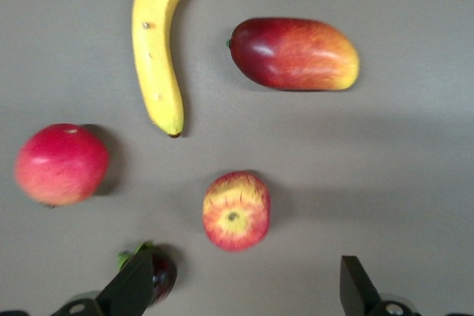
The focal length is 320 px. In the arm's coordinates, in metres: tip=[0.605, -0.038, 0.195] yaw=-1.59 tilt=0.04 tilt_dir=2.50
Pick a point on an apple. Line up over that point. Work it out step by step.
Apple: pixel (237, 210)
Spot straight below the gripper: (258, 202)
Error right in the picture: about -0.020 m
Error up in the picture: about -0.007 m
Picture right, in the arm's axes = (cos(yaw), sin(yaw)) = (cos(-1.59), sin(-1.59)) = (-0.019, -1.000)
Picture up, in the arm's axes = (-sin(yaw), cos(yaw)) = (1.000, -0.019)
Move = error right * picture right + error up * picture up = -0.020 * (-0.019, -1.000) + (-0.007) * (1.000, -0.019) = (-0.007, 0.020) m
New position = tip + move = (0.605, -0.038) + (-0.007, 0.020) = (0.598, -0.018) m
Length of the move = sqrt((-0.007)^2 + 0.020^2) = 0.021 m
Lined up before moving (within 0.02 m)? 0.021 >= 0.02, so no
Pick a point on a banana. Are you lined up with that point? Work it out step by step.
Banana: pixel (157, 40)
Spot straight below the gripper: (258, 202)
Error right in the picture: about -0.093 m
Error up in the picture: about 0.150 m
Picture right, in the arm's axes = (cos(yaw), sin(yaw)) = (cos(-1.59), sin(-1.59)) = (-0.019, -1.000)
Picture up, in the arm's axes = (-sin(yaw), cos(yaw)) = (1.000, -0.019)
Move = error right * picture right + error up * picture up = -0.093 * (-0.019, -1.000) + 0.150 * (1.000, -0.019) = (0.152, 0.090) m
New position = tip + move = (0.605, -0.038) + (0.152, 0.090) = (0.757, 0.052) m
Length of the move = sqrt(0.152^2 + 0.090^2) = 0.177 m
Lined up (within 0.02 m)? 0.177 >= 0.02, so no
